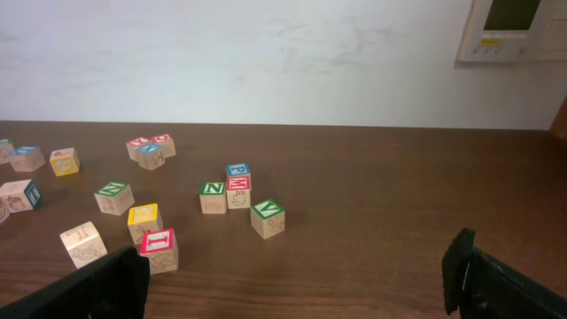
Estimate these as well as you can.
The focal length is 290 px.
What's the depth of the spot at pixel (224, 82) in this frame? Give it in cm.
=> roughly 58.5 centimetres
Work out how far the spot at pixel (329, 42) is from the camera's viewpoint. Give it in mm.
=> roughly 541 millimetres
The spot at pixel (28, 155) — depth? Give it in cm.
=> roughly 44.8 centimetres
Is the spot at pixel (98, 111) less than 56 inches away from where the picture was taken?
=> yes
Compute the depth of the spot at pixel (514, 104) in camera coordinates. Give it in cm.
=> roughly 58.9 centimetres
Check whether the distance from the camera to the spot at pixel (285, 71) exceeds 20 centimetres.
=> yes
